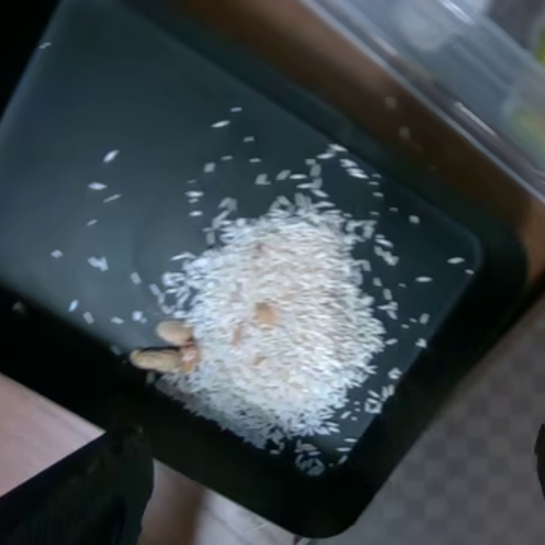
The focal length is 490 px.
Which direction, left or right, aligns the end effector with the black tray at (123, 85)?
Left
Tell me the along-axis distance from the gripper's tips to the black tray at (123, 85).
18.9 centimeters
